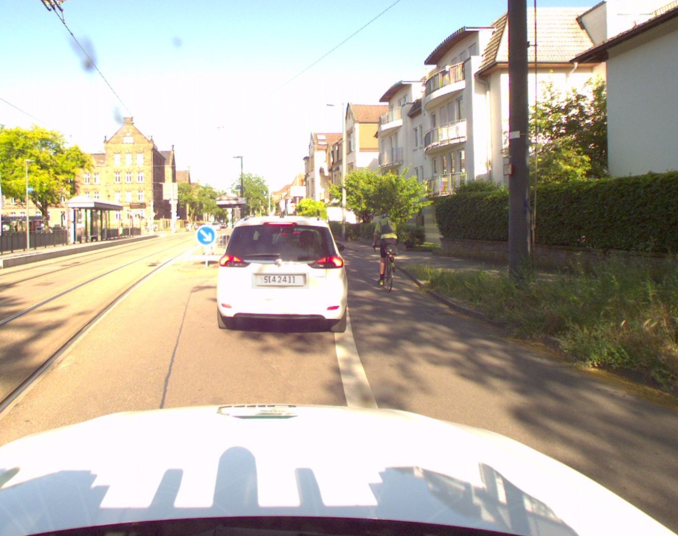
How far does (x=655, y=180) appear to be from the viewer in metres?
10.8

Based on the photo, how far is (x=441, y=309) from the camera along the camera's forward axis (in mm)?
9329

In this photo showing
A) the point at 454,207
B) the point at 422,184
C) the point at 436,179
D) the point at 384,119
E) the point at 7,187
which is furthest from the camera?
the point at 7,187

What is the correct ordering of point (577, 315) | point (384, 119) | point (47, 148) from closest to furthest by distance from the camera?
point (577, 315), point (384, 119), point (47, 148)

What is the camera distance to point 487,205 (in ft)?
53.9

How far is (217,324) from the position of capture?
247 inches

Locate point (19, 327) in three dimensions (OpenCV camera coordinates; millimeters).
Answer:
(-4804, 912, 6707)

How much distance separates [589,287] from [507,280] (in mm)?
1309

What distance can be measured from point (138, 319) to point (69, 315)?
132 centimetres

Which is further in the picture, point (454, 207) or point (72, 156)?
point (72, 156)

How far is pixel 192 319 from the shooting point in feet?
24.9

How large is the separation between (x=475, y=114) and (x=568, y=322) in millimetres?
21857

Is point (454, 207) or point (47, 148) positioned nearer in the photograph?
point (454, 207)

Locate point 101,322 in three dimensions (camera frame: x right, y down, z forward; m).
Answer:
(-3.68, 0.85, 7.12)

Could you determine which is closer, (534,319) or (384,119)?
(534,319)

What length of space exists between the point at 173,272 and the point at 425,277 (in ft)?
24.8

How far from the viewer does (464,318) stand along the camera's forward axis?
8.40m

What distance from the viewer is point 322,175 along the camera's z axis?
66705 millimetres

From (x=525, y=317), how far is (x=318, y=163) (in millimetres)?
61421

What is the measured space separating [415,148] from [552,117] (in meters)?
16.2

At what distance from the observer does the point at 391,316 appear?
8360 mm

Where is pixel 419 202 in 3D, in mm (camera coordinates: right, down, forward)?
(4336, -3839, 29124)

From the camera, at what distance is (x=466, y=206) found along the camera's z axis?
17.8m
